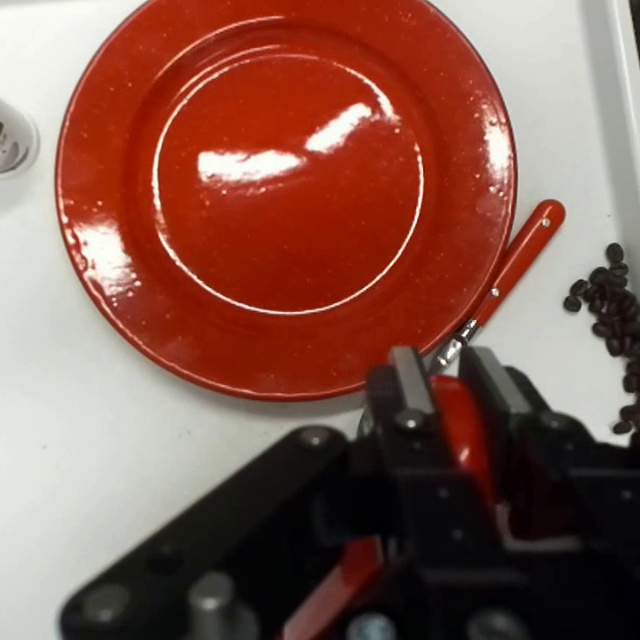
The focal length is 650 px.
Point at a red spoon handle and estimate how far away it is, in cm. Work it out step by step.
Pixel: (546, 219)
Endpoints: (474, 319), (558, 202)
Apparent span = √((558 − 474)² + (319 − 202)²) = 144 px
Physical span ≈ 8.7 cm
Depth = focal length × physical span / apparent span = 650 × 8.7 / 144 = 39.3 cm
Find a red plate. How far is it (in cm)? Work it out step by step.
Pixel: (285, 180)
Endpoints: (58, 200), (514, 200)
Apparent span = 514 − 58 = 456 px
Physical span ≈ 25.7 cm
Depth = focal length × physical span / apparent span = 650 × 25.7 / 456 = 36.6 cm
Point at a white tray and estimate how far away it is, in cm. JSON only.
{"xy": [36, 445], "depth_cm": 37.2}
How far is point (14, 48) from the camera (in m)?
0.402
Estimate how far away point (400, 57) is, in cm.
38.6
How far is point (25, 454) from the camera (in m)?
0.372
